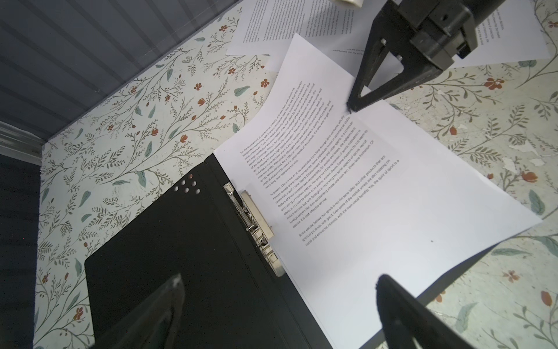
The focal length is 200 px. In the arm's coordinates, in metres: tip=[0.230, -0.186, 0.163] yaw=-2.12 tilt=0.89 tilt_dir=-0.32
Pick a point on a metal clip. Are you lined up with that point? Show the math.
Metal clip: at (250, 216)
Going straight down, the gripper lands at: (311, 271)
Error right in the picture ~ -0.076 m
Error up in the picture ~ 0.064 m
Picture right, in the arm's axes = (cos(yaw), sin(yaw)) = (cos(-2.12), sin(-2.12)) = (-0.522, -0.853)
Picture up, in the arm's axes = (-sin(yaw), cos(yaw)) = (0.853, -0.522)
Move = error right * picture right + error up * picture up = -0.076 * (-0.522, -0.853) + 0.064 * (0.853, -0.522) = (0.094, 0.031) m
Goal = tip + move = (0.230, -0.186) + (0.094, 0.031) = (0.324, -0.155) m
Length of the move = sqrt(0.094**2 + 0.031**2) = 0.099 m
Lined up (within 0.02 m)? 0.099 >= 0.02, so no
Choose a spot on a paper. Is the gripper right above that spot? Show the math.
Paper: at (370, 205)
Going straight down, the gripper lands at: (311, 271)
Error right in the picture ~ 0.077 m
Error up in the picture ~ 0.068 m
Picture right, in the arm's axes = (cos(yaw), sin(yaw)) = (cos(-2.12), sin(-2.12)) = (-0.522, -0.853)
Picture up, in the arm's axes = (-sin(yaw), cos(yaw)) = (0.853, -0.522)
Move = error right * picture right + error up * picture up = 0.077 * (-0.522, -0.853) + 0.068 * (0.853, -0.522) = (0.018, -0.101) m
Goal = tip + move = (0.230, -0.186) + (0.018, -0.101) = (0.248, -0.287) m
Length of the move = sqrt(0.018**2 + (-0.101)**2) = 0.103 m
Lined up (within 0.02 m)? 0.103 >= 0.02, so no
